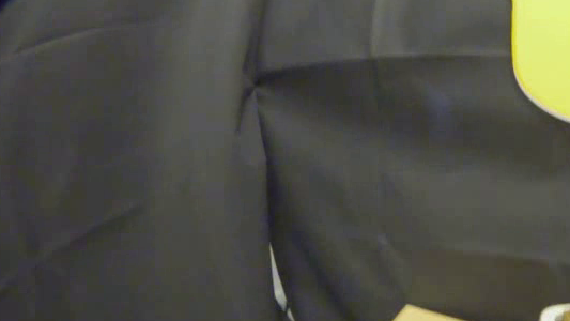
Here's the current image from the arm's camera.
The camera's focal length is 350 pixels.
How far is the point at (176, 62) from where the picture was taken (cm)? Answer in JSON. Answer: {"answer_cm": 60.5}
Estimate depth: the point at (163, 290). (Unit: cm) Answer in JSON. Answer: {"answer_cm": 59.4}
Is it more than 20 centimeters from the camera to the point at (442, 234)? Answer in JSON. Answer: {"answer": true}
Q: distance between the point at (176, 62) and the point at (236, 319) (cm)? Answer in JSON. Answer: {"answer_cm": 60.4}
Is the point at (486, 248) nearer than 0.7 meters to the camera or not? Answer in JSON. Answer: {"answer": true}
